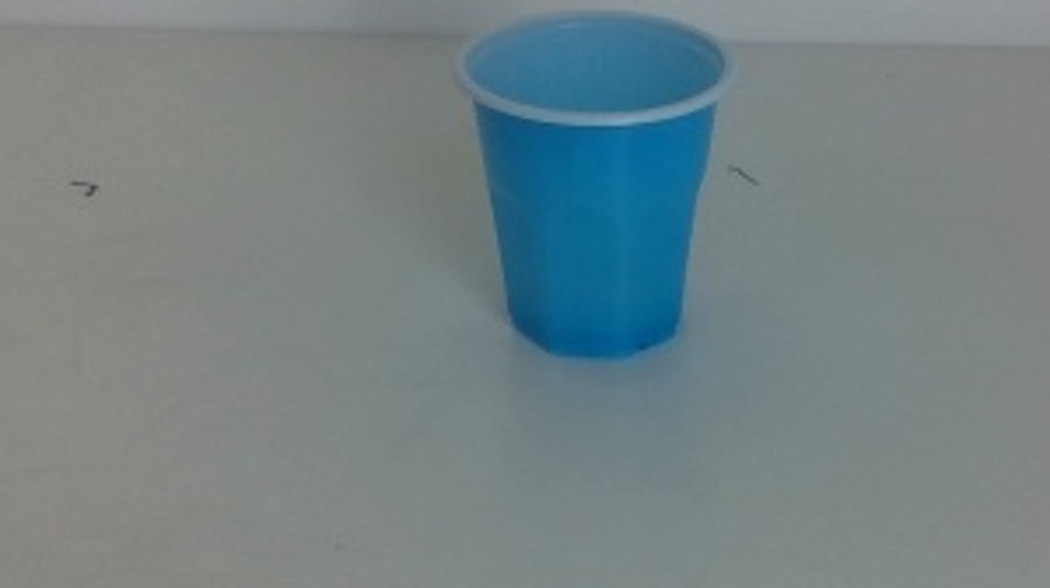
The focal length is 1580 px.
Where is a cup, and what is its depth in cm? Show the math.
Location: (596, 85)
Opposite edges: (596, 12), (596, 355)
Apparent size = 355 - 12 = 343 px
True size ~ 9.4 cm
Distance from the camera = focal length * true size / apparent size = 1580 * 9.4 / 343 = 43.3 cm
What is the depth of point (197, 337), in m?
0.447
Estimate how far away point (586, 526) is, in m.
0.386
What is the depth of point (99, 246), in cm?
48.5
